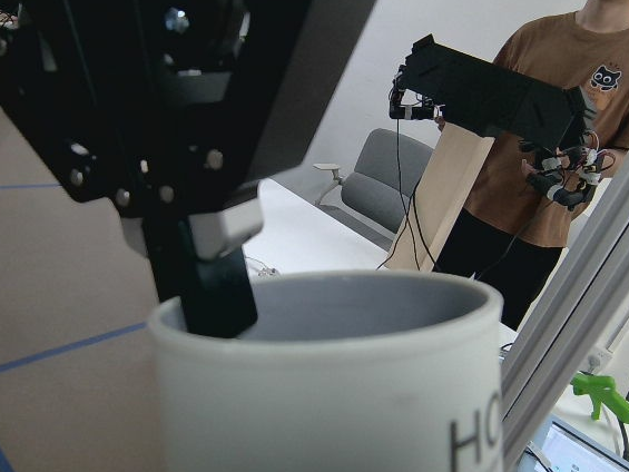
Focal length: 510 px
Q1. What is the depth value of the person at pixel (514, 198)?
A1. 151.0 centimeters

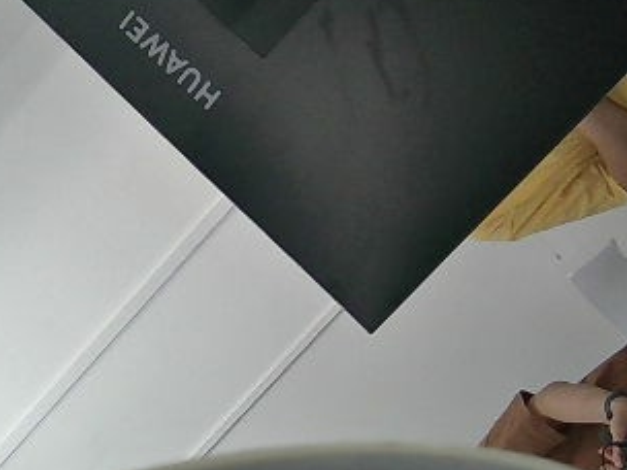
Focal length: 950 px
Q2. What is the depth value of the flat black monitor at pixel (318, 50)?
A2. 75.4 centimeters

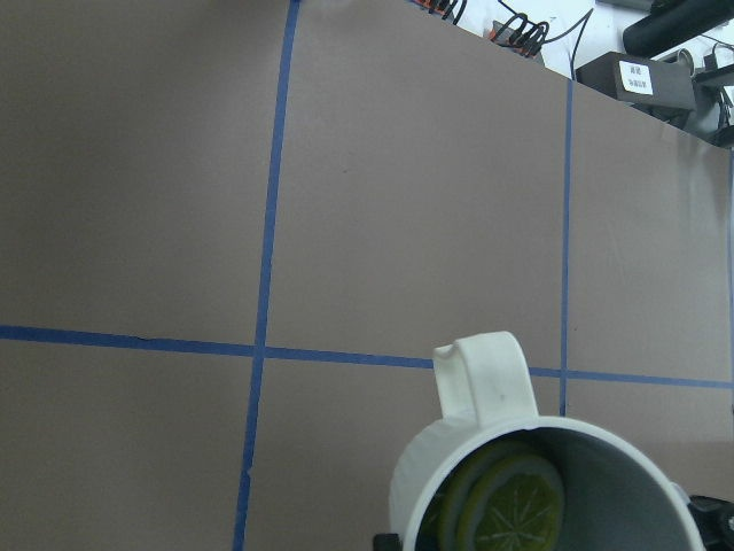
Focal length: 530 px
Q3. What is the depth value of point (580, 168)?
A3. 72.2 centimeters

